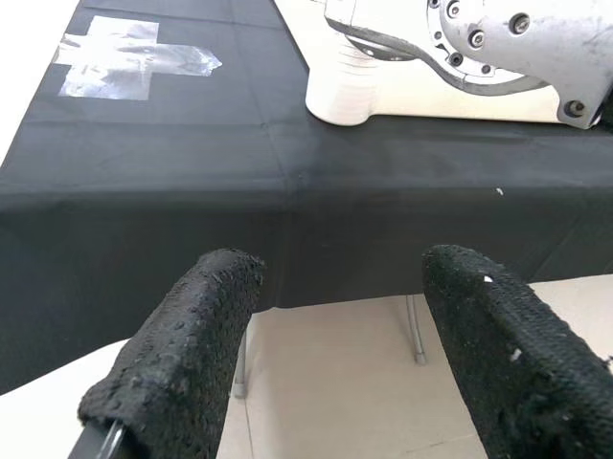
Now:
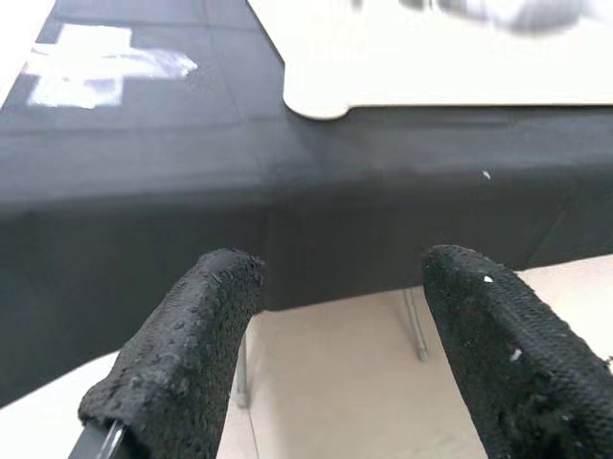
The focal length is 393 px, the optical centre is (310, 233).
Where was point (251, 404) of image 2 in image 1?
[248, 394]
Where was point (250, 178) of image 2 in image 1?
[271, 181]
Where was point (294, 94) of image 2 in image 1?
[316, 100]
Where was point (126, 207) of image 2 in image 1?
[151, 203]
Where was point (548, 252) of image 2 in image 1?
[554, 268]
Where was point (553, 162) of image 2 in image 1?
[565, 181]
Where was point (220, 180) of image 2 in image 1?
[242, 181]
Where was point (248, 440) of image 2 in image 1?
[243, 430]
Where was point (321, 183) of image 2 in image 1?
[339, 189]
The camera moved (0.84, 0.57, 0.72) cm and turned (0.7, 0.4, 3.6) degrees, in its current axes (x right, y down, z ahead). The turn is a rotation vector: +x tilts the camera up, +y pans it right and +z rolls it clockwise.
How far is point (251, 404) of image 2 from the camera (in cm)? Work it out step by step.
Match in image 1: (248, 394)
Lens distortion: small
Corrected for the turn = (248, 394) rotated by (-0.7, -0.4, -3.6) degrees = (255, 403)
Shift in x = 255 - 251 = 4 px, too small to triangulate
Estimated depth: about 87.9 cm
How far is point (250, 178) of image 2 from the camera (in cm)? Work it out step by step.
Match in image 1: (271, 181)
Lens distortion: small
Corrected for the turn = (271, 181) rotated by (-0.7, -0.4, -3.6) degrees = (265, 188)
Shift in x = 265 - 250 = 15 px
Pixels from centre = 265 - 310 = -45 px
Depth = (focal length * move right - pixels from centre * move ahead) / shift = (393 * 0.84 - (-45) * 0.72) / 15 = (330.12 - (-32.4)) / 15 = 362.52 / 15 = 24.2 cm
